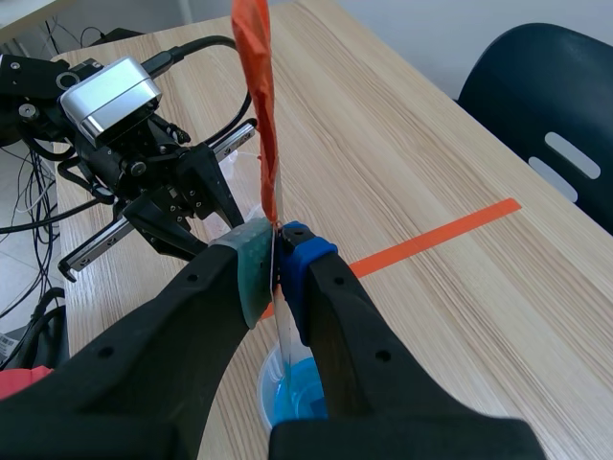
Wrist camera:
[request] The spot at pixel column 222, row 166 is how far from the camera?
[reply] 0.527 meters
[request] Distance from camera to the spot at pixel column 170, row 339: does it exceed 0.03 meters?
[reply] yes
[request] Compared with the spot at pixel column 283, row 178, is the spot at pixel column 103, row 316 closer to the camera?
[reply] yes
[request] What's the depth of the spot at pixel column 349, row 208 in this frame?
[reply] 0.478 meters
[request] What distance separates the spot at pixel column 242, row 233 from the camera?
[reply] 0.113 meters
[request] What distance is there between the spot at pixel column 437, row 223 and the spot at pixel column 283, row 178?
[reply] 0.208 meters
